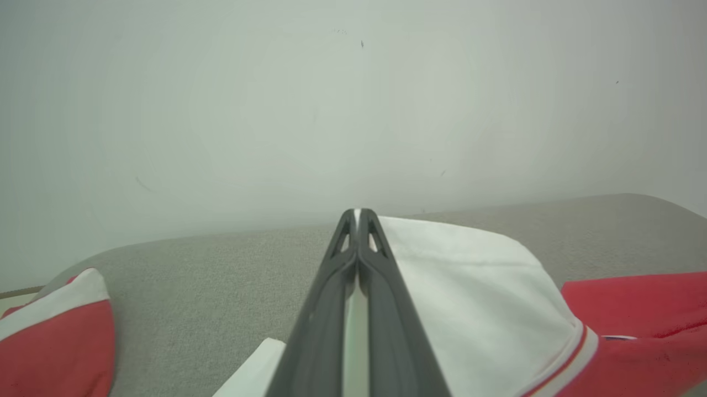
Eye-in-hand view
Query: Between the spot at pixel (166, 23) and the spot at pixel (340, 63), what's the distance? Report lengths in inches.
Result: 10.2 inches
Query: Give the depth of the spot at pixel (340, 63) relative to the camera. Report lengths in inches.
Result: 17.2 inches
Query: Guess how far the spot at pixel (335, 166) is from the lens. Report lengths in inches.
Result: 20.2 inches
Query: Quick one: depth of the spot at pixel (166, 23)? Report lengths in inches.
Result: 14.8 inches
